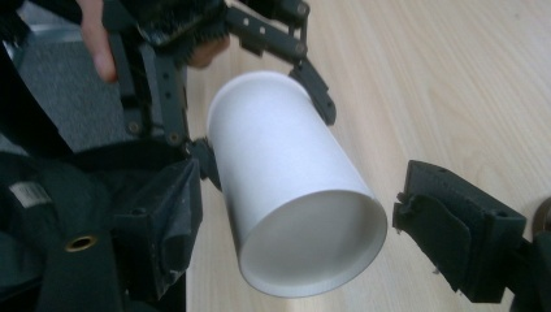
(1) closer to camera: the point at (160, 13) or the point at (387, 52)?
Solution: the point at (160, 13)
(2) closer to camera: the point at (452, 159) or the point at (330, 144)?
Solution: the point at (330, 144)
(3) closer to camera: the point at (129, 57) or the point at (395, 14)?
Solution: the point at (129, 57)
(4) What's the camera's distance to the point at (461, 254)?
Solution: 7.2 cm
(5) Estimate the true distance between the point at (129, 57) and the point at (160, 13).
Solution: 2.9 cm
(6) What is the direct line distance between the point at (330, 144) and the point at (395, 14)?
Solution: 28.7 cm
